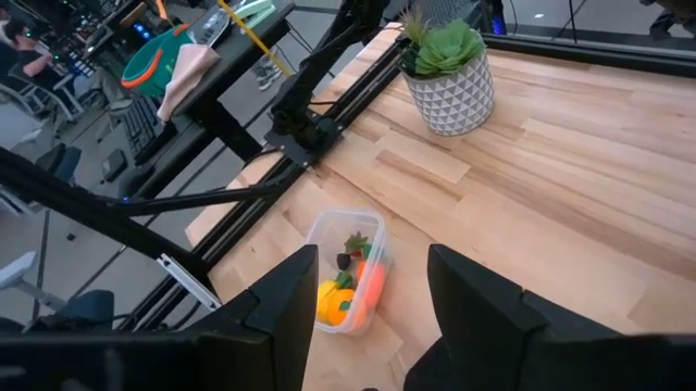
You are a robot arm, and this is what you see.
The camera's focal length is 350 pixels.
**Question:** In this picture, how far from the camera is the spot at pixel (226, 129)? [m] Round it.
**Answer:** ~1.04 meters

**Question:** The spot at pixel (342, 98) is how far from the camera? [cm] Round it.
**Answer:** ~82 centimeters

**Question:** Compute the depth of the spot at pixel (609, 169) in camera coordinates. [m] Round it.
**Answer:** ~0.46 meters

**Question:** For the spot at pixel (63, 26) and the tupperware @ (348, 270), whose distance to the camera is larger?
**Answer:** the spot at pixel (63, 26)

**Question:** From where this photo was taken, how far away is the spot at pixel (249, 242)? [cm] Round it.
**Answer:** ~73 centimeters

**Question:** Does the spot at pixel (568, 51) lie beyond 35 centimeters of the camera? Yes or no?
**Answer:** yes

